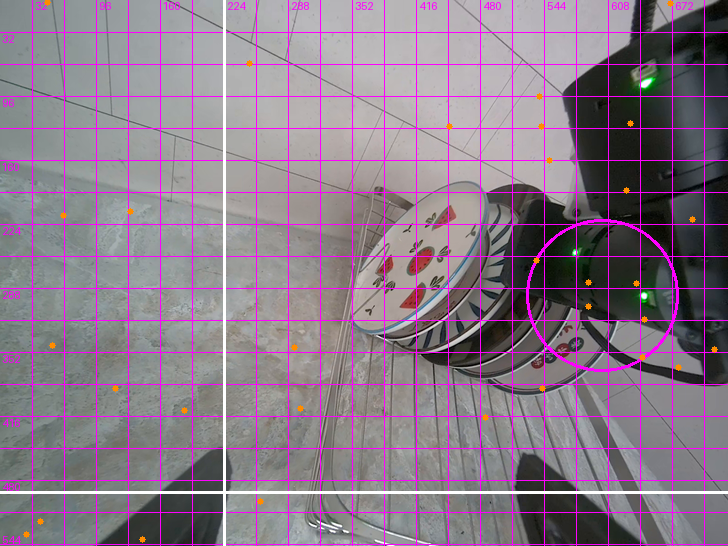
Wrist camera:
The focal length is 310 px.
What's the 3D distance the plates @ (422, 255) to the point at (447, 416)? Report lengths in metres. 0.192
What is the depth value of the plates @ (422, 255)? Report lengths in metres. 0.362
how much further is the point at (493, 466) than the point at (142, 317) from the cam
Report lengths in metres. 0.065
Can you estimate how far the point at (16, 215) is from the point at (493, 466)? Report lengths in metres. 0.563
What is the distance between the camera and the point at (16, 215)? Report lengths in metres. 0.304
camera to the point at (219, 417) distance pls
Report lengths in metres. 0.260
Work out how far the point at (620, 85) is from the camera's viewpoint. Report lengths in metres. 0.126
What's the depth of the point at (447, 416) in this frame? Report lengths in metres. 0.373
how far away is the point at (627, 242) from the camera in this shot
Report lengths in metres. 0.151
